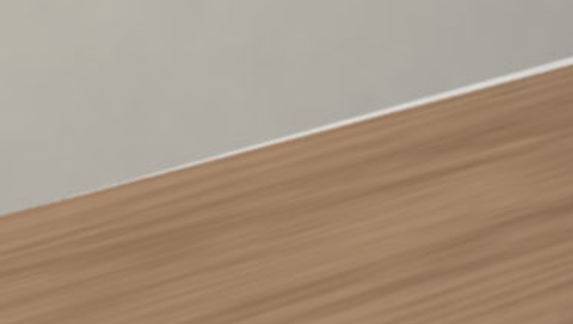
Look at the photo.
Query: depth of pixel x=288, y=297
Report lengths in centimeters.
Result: The camera is 24.0cm from pixel x=288, y=297.
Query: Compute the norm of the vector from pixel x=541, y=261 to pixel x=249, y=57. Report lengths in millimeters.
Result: Just about 462mm.
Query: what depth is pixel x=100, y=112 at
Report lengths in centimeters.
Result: Its depth is about 64.7cm.
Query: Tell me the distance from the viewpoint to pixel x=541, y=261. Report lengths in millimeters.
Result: Pixel x=541, y=261 sits about 229mm away.
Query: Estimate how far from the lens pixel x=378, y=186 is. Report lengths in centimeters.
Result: 29.0cm, roughly.
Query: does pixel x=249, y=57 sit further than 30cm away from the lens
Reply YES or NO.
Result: YES
